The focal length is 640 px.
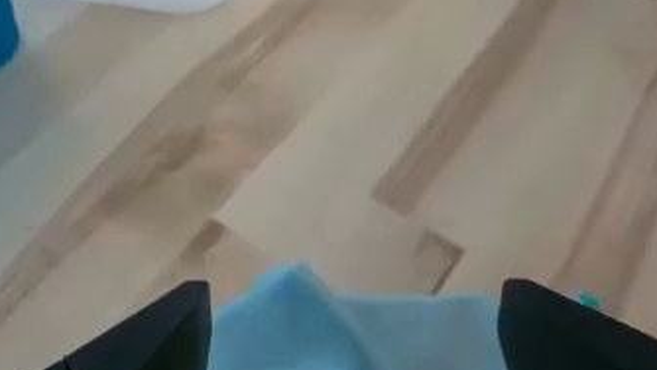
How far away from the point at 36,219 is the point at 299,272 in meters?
0.164

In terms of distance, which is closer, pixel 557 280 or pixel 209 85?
pixel 557 280

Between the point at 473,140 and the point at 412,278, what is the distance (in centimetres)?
7.2

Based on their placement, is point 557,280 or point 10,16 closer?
point 557,280

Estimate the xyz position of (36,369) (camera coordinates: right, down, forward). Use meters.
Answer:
(-0.099, 0.062, 0.210)

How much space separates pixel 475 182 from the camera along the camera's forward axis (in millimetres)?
260

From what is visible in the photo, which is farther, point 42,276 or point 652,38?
point 652,38

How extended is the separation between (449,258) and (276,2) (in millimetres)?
160

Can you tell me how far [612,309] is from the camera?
0.752ft

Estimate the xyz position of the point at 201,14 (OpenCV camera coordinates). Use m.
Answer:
(-0.063, -0.084, 0.313)

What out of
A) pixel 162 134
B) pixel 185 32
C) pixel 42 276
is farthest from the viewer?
pixel 185 32

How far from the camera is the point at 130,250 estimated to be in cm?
23.7

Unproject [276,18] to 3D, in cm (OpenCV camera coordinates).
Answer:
(-2.6, -8.1, 31.3)

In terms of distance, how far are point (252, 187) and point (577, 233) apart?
127 mm

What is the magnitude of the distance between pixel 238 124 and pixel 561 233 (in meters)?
0.137

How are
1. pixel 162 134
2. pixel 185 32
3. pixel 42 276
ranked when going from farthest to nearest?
1. pixel 185 32
2. pixel 162 134
3. pixel 42 276

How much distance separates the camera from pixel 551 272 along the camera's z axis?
9.35 inches

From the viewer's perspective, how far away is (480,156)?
0.267 meters

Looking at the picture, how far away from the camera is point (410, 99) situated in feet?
0.934

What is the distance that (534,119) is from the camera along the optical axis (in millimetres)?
280

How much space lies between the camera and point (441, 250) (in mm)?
241

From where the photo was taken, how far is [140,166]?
259 mm

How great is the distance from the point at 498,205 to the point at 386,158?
0.159 ft
